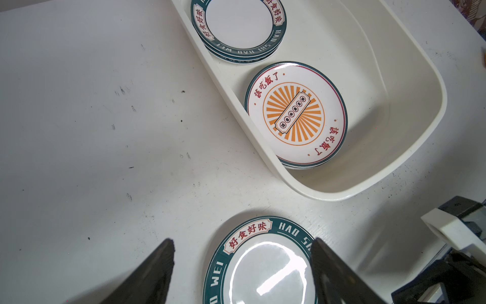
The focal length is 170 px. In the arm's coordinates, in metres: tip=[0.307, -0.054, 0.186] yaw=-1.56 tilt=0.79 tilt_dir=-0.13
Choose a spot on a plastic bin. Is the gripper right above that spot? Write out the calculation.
Plastic bin: pixel (368, 105)
Spot straight below the gripper: (226, 221)
Error right in the picture ≈ 0.282 m
Error up in the picture ≈ 0.202 m
Picture right, in the arm's axes = (cos(yaw), sin(yaw)) = (cos(-1.56), sin(-1.56)) = (0.011, -1.000)
Picture up, in the arm's axes = (-sin(yaw), cos(yaw)) = (1.000, 0.011)
Move = error right × picture right + error up × picture up = 0.282 × (0.011, -1.000) + 0.202 × (1.000, 0.011) = (0.205, -0.280) m
Target = tip + move = (0.307, -0.054) + (0.205, -0.280) = (0.512, -0.334) m
Distance to move = √(0.205² + (-0.280)²) = 0.347 m
Lined up (within 0.02 m)? 0.347 ≥ 0.02, so no
